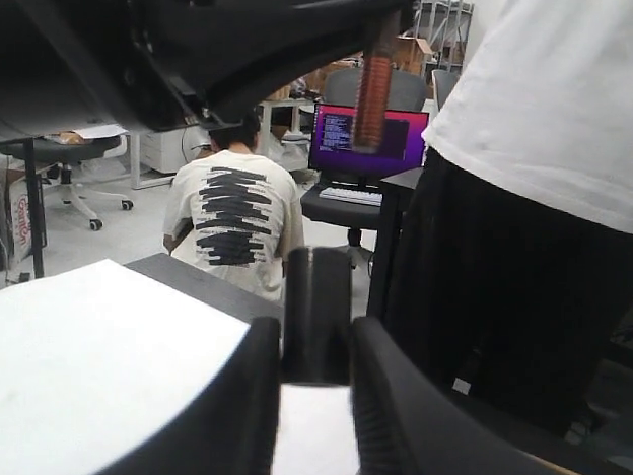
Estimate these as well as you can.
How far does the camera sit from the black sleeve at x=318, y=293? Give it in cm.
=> 11.7
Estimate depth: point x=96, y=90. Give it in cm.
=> 13.4
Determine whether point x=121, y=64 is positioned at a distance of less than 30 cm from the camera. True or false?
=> True
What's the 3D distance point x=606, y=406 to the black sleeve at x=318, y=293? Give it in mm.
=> 1914
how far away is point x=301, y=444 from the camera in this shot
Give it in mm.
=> 440
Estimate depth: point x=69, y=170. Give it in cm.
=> 282.0
